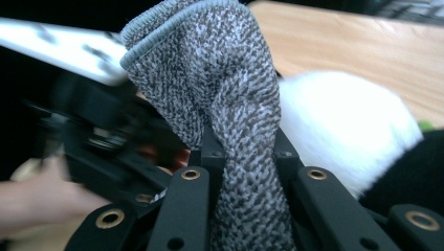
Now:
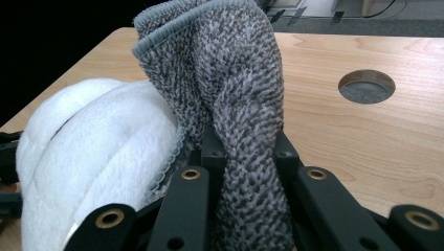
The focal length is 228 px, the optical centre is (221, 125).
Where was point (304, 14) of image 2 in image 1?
[440, 14]
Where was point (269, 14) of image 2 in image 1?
[388, 8]
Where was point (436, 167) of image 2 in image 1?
out of view
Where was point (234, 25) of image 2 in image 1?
moved
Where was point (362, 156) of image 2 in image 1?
out of view
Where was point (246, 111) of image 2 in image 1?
moved
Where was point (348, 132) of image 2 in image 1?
out of view
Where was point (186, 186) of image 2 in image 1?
on the gripper
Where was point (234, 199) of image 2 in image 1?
moved
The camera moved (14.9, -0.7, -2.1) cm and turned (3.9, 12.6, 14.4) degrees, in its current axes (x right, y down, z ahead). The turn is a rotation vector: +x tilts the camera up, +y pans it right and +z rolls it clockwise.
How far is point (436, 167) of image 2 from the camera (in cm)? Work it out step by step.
Same point in image 1: out of view, so can't triangulate
Depth by eye ≈ 16.9 cm
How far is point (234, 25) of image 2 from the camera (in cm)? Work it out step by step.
Same point in image 1: it moved, so can't triangulate
Depth by eye ≈ 8.4 cm
